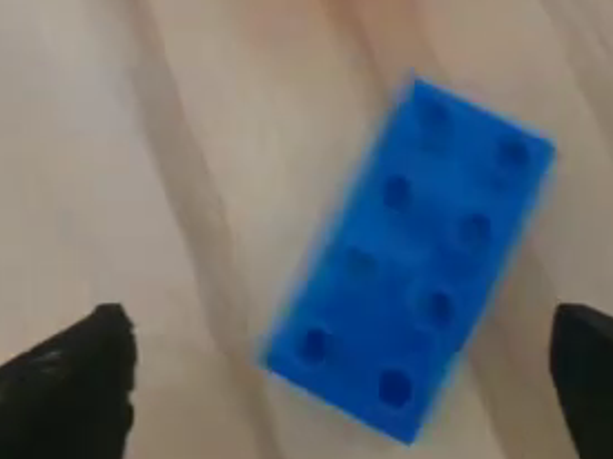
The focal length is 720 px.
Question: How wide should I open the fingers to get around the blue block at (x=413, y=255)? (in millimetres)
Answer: The blue block at (x=413, y=255): about 32 millimetres.

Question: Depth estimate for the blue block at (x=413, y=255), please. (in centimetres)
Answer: About 13.5 centimetres from the camera.

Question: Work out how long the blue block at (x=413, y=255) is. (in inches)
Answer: Around 2.5 inches long.

